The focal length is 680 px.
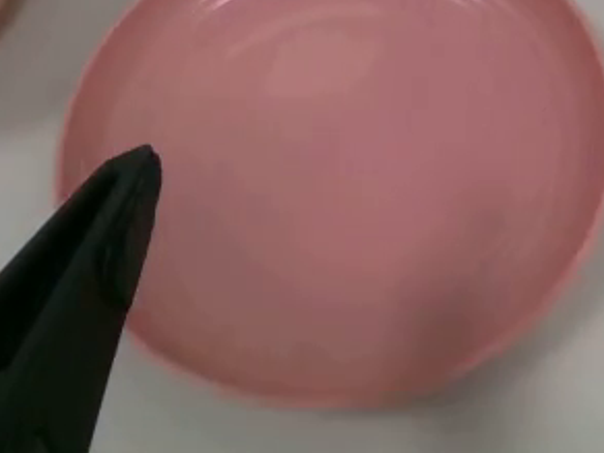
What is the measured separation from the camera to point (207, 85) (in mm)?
243

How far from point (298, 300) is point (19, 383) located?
0.442 ft

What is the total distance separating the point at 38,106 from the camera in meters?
0.259

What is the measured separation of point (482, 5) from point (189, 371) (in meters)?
0.149

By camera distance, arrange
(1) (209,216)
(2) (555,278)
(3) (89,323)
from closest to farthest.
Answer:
1. (3) (89,323)
2. (2) (555,278)
3. (1) (209,216)

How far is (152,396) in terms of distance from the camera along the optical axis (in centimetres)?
20.9

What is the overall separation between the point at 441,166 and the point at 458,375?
0.070 m

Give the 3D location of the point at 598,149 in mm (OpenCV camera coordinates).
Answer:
(85, -22, 186)

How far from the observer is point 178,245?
0.222 metres

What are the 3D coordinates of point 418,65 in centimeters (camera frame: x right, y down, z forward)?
(4.0, -5.6, 22.9)

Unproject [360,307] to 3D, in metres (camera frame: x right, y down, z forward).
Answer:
(0.018, 0.024, 0.203)

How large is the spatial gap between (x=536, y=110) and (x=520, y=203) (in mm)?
31

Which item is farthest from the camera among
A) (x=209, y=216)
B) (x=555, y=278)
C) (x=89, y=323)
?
(x=209, y=216)

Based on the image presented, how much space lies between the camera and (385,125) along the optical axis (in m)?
0.226

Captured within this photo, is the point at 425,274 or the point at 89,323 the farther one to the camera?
the point at 425,274

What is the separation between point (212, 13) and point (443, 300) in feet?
0.435

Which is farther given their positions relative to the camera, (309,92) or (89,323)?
(309,92)

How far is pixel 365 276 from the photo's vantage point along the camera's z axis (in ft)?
0.680

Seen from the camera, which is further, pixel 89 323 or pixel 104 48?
pixel 104 48

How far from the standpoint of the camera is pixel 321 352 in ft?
0.646

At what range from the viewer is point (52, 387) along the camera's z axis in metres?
0.084

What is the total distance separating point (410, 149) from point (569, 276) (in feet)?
0.228

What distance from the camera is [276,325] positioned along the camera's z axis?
0.669 ft
